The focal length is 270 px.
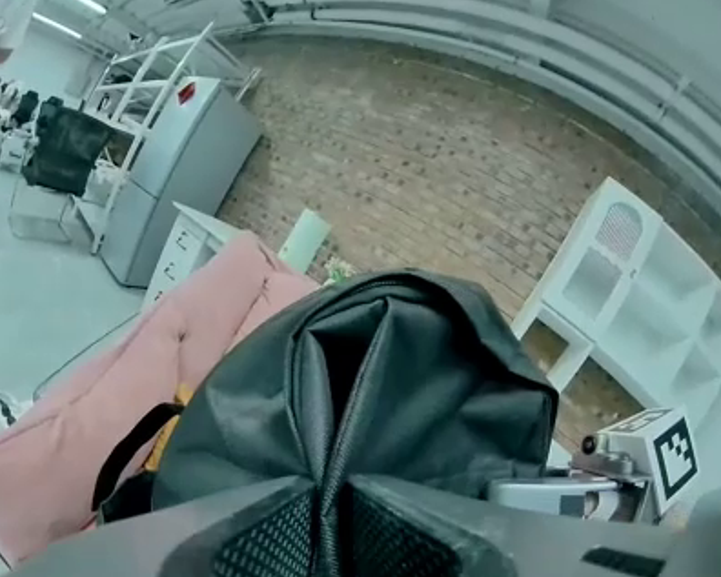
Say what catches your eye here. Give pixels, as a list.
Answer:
- fabric (419, 384)

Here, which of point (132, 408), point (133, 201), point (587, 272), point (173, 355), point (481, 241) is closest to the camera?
point (132, 408)

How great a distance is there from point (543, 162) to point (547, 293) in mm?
850

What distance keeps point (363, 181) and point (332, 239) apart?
40.8 cm

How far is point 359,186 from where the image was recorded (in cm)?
168.8

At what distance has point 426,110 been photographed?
1624mm

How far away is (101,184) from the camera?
1.885 m

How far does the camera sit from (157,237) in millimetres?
1647

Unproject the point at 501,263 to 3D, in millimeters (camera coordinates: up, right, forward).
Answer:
(147, 724, 1364)

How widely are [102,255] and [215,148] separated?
126.4cm

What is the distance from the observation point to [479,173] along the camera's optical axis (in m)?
1.467

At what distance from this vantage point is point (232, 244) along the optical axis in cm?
61.3

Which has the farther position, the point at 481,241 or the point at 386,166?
the point at 386,166

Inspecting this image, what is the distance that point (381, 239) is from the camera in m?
1.592

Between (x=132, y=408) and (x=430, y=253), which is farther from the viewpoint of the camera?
(x=430, y=253)

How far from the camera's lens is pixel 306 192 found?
1813mm

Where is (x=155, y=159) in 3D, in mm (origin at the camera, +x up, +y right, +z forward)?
(942, -1352, 1553)

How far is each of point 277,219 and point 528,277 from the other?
5.168ft
